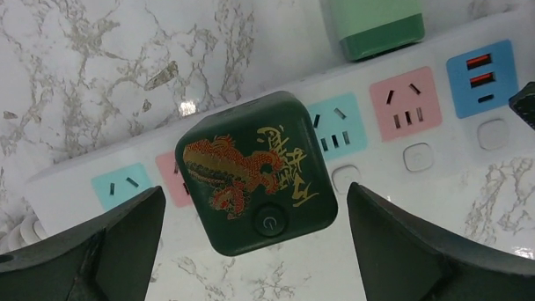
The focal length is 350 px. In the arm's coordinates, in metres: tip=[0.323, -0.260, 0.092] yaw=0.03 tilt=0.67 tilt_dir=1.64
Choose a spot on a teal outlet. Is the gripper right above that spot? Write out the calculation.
Teal outlet: at (117, 186)
Spot straight below the gripper: (254, 194)
Offset right in the image: about -0.083 m
Offset up in the image: about -0.013 m (as if seen from straight overhead; perspective puts the point's pixel above the landing spot)
Image right, in the arm's axes = (cos(yaw), sin(yaw)) = (cos(0.03), sin(0.03)) = (1.000, 0.030)
Image up, in the arm's axes = (-sin(yaw), cos(yaw)) = (-0.030, 1.000)
Move = offset right * image right + offset up * image up = -0.083 * (1.000, 0.030) + (-0.013) * (-0.030, 1.000) = (-0.083, -0.015) m
Goal = tip + move = (0.323, -0.260) + (-0.083, -0.015) = (0.240, -0.275) m
Length of the move = sqrt((-0.083)^2 + (-0.015)^2) = 0.084 m
Lined up (within 0.02 m)? 0.084 >= 0.02, so no
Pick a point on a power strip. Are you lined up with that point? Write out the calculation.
Power strip: at (403, 145)
Spot straight below the gripper: (254, 194)
Offset right in the image: about 0.081 m
Offset up in the image: about 0.012 m
Image right, in the arm's axes = (cos(yaw), sin(yaw)) = (cos(0.03), sin(0.03)) = (1.000, 0.030)
Image up, in the arm's axes = (-sin(yaw), cos(yaw)) = (-0.030, 1.000)
Move = offset right * image right + offset up * image up = 0.081 * (1.000, 0.030) + 0.012 * (-0.030, 1.000) = (0.081, 0.014) m
Goal = tip + move = (0.323, -0.260) + (0.081, 0.014) = (0.404, -0.246) m
Length of the move = sqrt(0.081^2 + 0.014^2) = 0.082 m
Lined up (within 0.02 m)? 0.082 >= 0.02, so no
